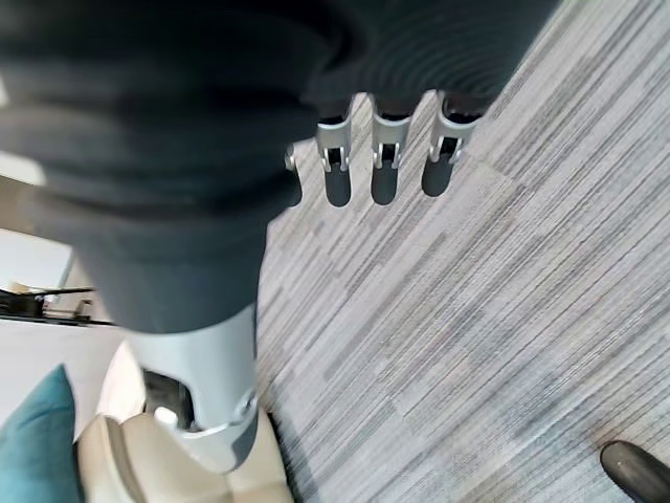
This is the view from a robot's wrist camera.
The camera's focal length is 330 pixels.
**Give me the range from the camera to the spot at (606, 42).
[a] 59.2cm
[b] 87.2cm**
[a] 59.2cm

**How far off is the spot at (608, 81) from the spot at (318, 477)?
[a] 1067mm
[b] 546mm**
[a] 1067mm

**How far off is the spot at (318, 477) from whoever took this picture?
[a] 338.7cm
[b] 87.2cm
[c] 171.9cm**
[b] 87.2cm

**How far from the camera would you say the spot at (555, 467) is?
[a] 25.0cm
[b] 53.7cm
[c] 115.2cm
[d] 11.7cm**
[b] 53.7cm

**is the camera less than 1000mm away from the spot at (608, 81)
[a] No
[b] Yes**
[b] Yes

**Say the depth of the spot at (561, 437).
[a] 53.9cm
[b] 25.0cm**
[a] 53.9cm

